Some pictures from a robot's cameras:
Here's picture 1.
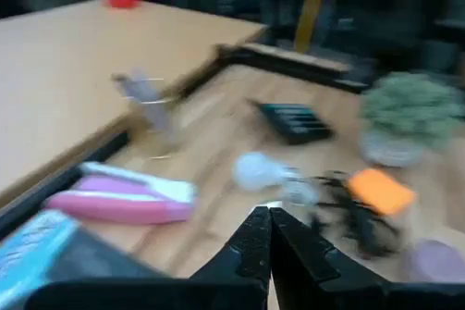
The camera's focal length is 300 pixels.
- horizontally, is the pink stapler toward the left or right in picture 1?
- left
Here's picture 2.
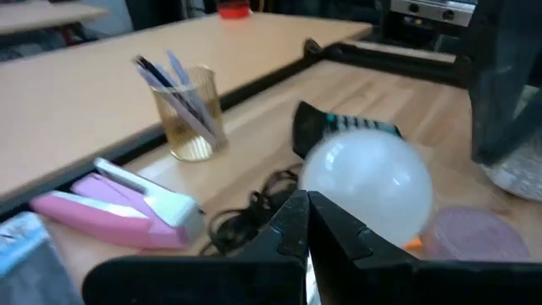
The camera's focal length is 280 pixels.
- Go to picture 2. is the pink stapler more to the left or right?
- left
